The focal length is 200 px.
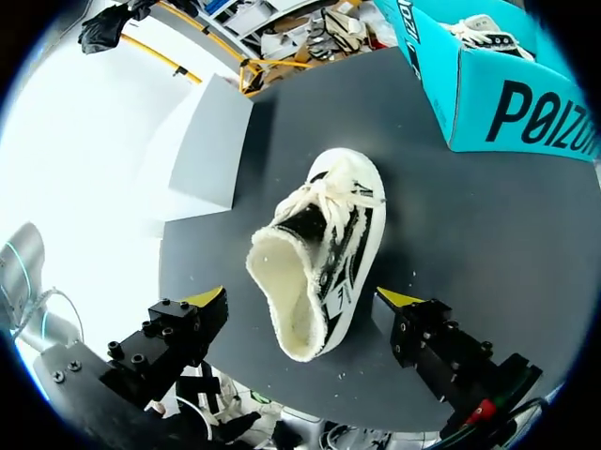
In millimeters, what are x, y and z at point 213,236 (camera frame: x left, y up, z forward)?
(187, -30, 391)

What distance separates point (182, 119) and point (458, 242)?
671 mm

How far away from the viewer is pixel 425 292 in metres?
0.180

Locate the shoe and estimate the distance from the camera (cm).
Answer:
[324, 258], 15.3 cm

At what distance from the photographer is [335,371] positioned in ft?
0.679

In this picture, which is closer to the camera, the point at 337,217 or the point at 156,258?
the point at 337,217

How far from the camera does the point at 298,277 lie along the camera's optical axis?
0.220m

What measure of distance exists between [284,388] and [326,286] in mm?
231

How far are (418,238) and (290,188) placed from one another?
0.200m

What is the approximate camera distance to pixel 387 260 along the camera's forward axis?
21.3cm

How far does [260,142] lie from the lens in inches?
14.80

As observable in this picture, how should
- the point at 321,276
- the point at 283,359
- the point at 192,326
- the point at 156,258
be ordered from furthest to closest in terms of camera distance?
1. the point at 156,258
2. the point at 283,359
3. the point at 321,276
4. the point at 192,326

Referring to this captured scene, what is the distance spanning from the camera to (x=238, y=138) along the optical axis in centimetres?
39.1

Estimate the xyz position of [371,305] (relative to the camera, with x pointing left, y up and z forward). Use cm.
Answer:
(-8.1, -9.7, 20.9)

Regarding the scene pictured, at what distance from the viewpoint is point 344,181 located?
0.185 metres

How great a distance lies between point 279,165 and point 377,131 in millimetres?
172

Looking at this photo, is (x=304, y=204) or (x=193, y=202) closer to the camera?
(x=304, y=204)

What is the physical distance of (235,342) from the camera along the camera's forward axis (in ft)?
1.002
